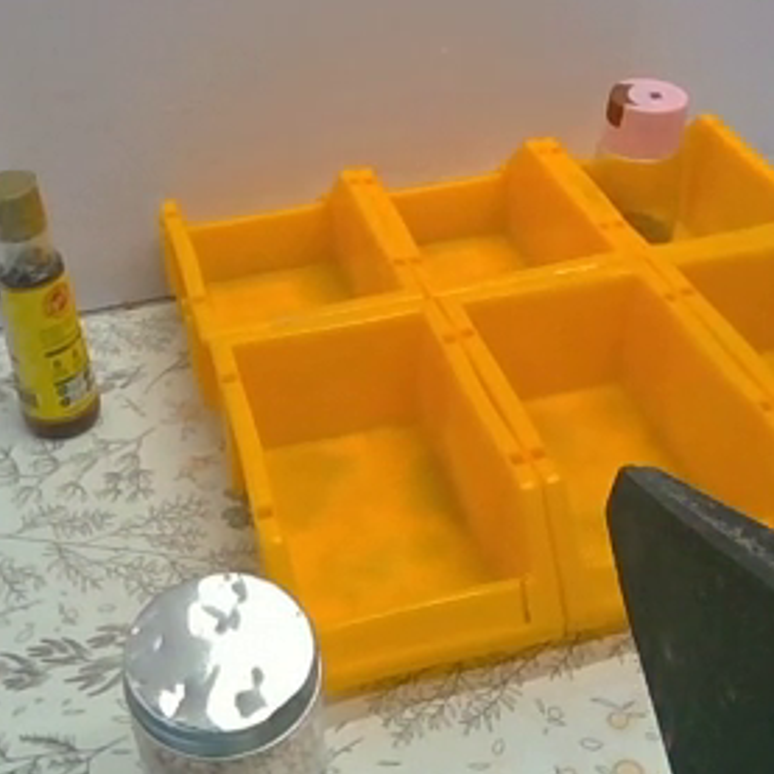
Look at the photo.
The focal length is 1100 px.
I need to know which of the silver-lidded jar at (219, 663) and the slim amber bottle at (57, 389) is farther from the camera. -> the slim amber bottle
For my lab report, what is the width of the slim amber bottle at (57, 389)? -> about 0.037 m
